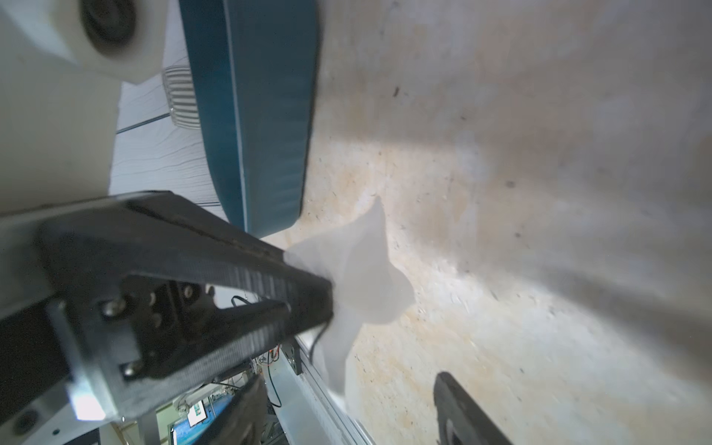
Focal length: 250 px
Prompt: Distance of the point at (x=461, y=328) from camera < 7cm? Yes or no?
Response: No.

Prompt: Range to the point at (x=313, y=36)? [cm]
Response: Approximately 17.3cm.

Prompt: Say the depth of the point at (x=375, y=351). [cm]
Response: Approximately 23.0cm.

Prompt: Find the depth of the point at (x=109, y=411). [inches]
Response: Approximately 2.7in.

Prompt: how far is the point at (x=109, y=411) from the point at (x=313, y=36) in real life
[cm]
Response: Approximately 20.7cm.

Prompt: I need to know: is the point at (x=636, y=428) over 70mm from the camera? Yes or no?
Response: Yes.

